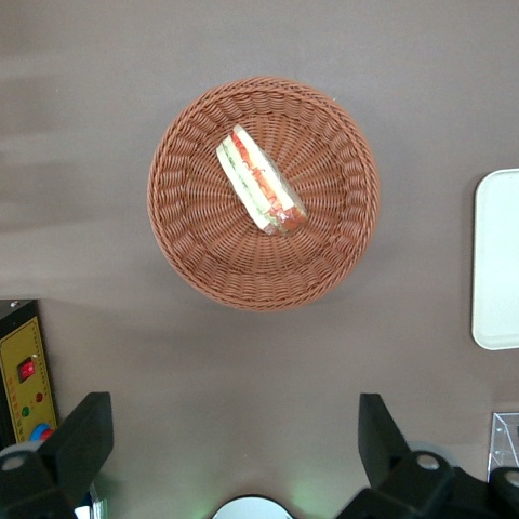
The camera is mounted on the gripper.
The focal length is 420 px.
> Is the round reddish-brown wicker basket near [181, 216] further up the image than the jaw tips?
yes
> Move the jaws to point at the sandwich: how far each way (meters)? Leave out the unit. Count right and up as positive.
(0.003, 0.093)
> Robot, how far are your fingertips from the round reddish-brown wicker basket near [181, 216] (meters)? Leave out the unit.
0.438
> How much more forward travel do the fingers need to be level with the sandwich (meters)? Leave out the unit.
0.332
